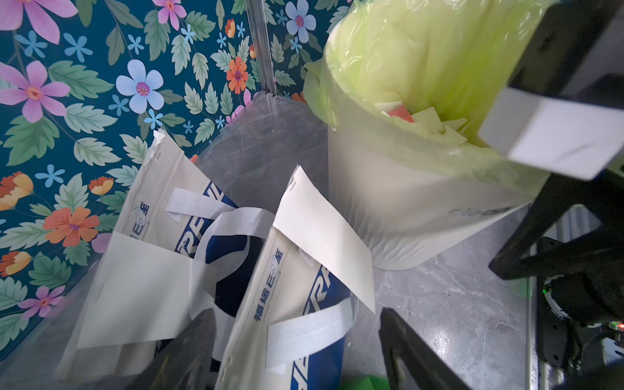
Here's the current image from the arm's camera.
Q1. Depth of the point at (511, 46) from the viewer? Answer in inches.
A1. It's roughly 9.9in from the lens.

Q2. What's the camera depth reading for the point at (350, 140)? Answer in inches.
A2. The depth is 7.4in.

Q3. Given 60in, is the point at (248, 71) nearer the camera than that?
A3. Yes

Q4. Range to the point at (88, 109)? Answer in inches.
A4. 14.3in from the camera.

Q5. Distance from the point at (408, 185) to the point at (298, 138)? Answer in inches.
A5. I'd say 17.7in.

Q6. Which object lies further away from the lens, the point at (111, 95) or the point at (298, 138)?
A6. My answer is the point at (298, 138).

